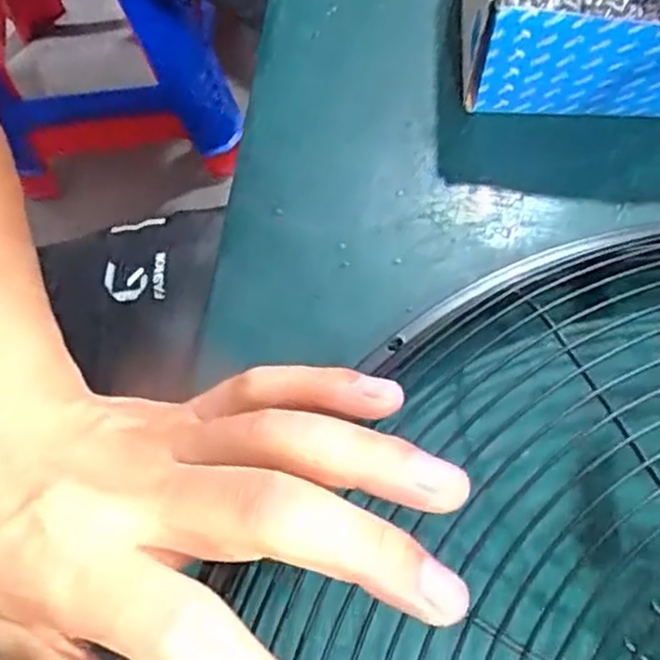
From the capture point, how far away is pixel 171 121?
3.532ft

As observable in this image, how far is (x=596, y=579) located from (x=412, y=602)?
145 millimetres

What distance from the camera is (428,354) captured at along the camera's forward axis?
0.972 feet

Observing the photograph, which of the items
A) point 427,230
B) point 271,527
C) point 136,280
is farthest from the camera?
point 136,280

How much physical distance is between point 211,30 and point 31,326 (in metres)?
0.93

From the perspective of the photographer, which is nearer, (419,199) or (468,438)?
(468,438)

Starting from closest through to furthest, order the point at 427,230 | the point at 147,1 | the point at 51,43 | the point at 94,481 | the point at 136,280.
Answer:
the point at 94,481 < the point at 427,230 < the point at 136,280 < the point at 147,1 < the point at 51,43

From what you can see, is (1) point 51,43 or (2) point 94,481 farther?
(1) point 51,43

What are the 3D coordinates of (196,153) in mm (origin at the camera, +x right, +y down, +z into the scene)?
(-206, -274, 1142)

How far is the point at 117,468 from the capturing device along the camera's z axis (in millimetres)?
210

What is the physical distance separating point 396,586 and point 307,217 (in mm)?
211

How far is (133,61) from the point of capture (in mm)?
1378

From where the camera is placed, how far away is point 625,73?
310 mm

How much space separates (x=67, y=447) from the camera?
0.22m

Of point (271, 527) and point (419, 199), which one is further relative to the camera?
point (419, 199)

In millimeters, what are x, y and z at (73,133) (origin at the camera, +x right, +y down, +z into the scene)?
(-380, -292, 1103)

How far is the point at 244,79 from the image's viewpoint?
118.4cm

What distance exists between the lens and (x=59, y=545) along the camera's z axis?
0.19 metres

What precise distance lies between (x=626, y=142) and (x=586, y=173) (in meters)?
0.03

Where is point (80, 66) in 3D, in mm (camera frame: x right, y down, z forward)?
(-459, -488, 1368)

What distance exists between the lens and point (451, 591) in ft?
0.58

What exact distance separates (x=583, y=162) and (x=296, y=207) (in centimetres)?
14.0

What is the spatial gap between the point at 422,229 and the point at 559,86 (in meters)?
0.09
